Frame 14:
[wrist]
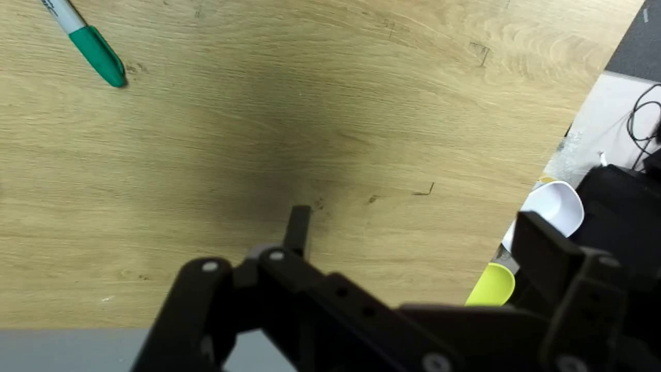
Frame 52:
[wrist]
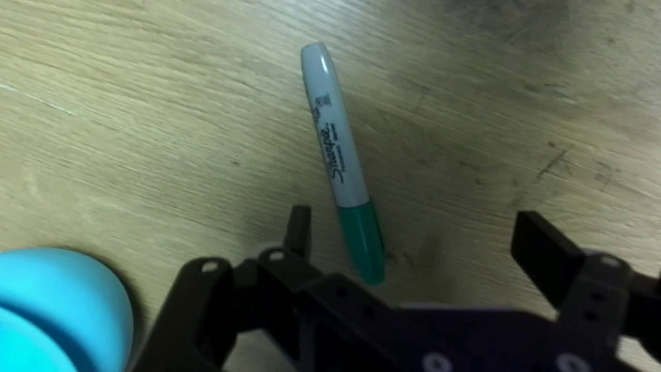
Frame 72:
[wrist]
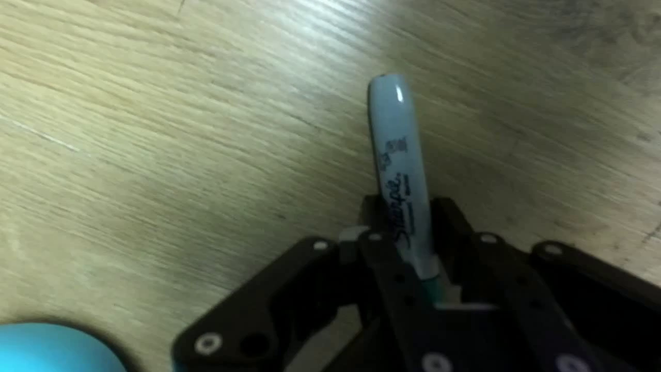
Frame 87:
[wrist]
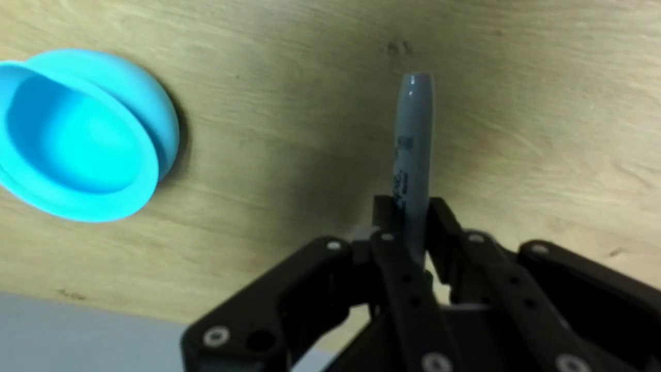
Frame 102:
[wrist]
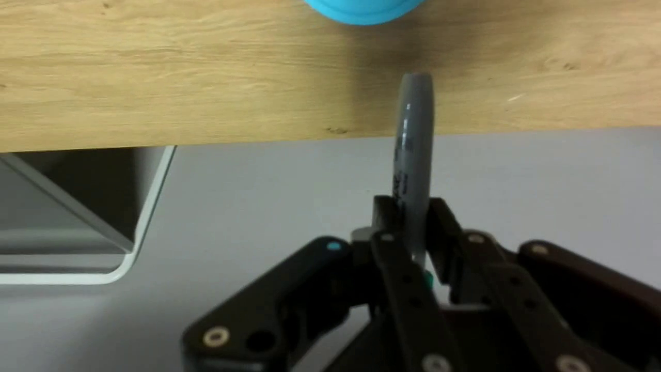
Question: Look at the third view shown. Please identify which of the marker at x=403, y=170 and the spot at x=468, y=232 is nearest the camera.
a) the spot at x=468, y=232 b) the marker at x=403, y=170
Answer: a)

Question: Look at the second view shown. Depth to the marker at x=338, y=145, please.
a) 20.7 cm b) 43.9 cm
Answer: a)

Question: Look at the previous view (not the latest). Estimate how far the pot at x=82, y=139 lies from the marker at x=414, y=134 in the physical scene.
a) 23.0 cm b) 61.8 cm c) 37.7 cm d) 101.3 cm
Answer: a)

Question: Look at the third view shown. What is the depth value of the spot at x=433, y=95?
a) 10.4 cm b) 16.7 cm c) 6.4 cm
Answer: b)

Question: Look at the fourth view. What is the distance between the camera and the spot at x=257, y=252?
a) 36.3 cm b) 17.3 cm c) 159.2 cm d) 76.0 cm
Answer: a)

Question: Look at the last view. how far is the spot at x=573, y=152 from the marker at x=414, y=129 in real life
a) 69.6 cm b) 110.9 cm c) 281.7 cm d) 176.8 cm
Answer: a)

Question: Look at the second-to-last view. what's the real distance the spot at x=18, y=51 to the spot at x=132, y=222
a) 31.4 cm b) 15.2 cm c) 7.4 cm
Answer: b)

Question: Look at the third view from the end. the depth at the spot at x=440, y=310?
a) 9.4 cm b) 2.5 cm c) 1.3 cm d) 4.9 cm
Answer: a)

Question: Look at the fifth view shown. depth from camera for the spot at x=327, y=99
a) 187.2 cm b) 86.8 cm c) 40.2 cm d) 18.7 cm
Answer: c)

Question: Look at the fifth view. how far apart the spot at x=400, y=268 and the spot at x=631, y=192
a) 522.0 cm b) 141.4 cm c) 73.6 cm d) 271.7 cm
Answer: c)

